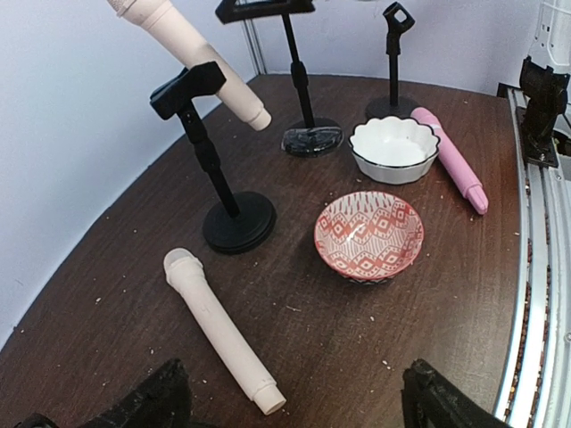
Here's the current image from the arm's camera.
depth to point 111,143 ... 54.9 centimeters
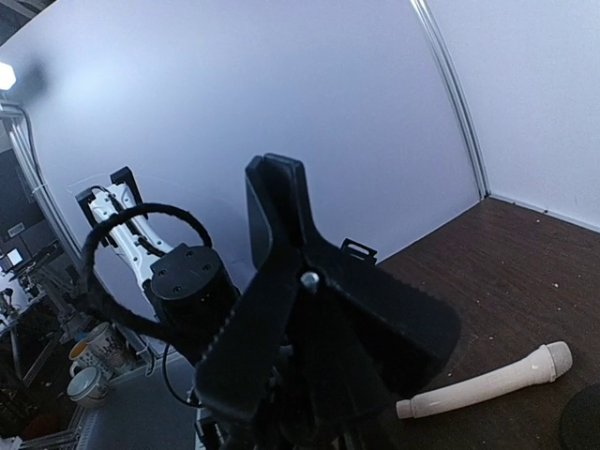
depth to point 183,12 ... 55.1 centimeters
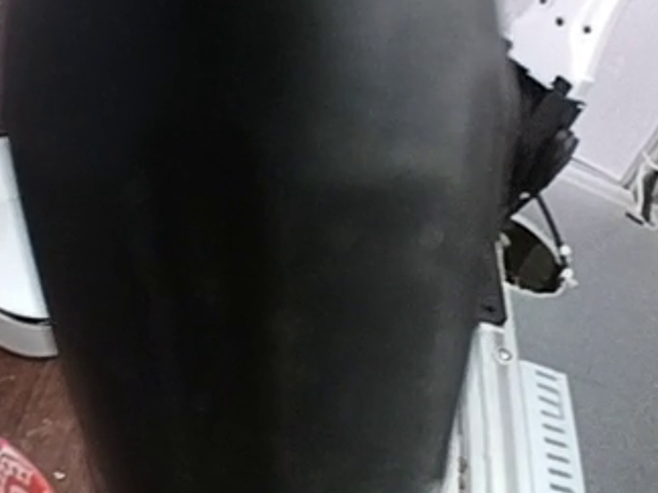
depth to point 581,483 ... 38.3 centimeters
